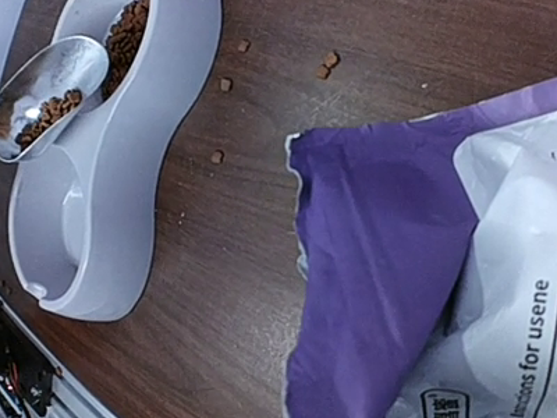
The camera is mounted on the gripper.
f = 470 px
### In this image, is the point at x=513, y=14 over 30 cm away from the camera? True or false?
False

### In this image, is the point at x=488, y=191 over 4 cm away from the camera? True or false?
True

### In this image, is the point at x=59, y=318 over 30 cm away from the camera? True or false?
True

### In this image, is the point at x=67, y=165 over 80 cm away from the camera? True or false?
False

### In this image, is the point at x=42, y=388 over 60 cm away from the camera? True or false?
False

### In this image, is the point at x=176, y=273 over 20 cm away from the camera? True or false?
True

